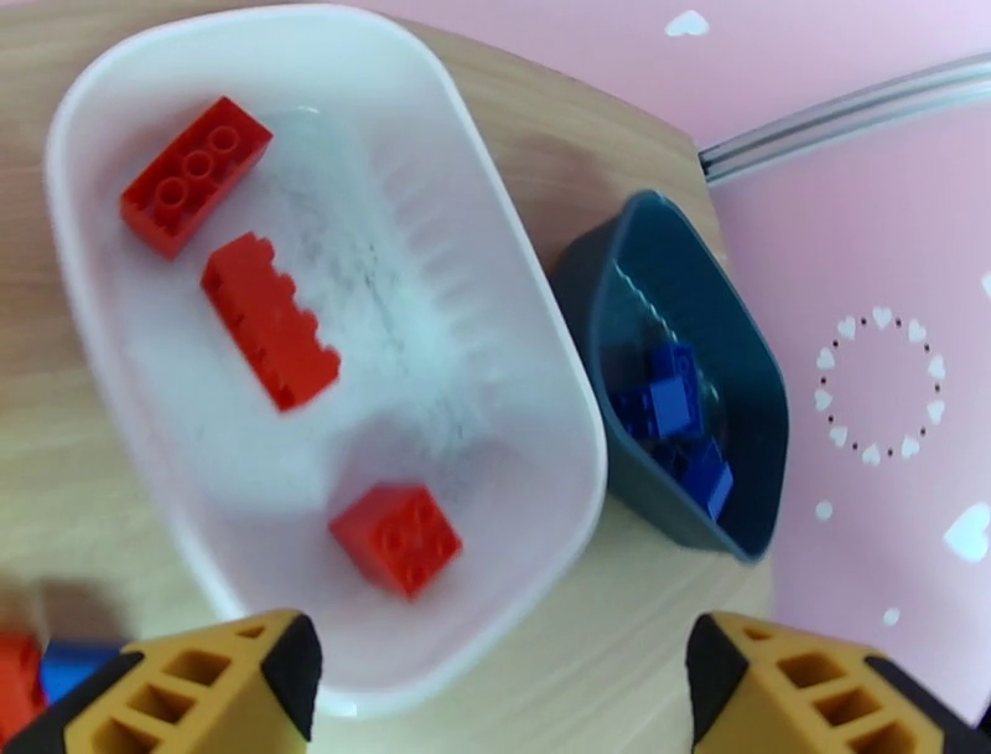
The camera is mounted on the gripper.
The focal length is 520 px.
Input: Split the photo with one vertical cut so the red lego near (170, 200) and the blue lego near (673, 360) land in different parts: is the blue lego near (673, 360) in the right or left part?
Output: Right
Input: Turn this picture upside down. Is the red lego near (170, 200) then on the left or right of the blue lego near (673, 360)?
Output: Right
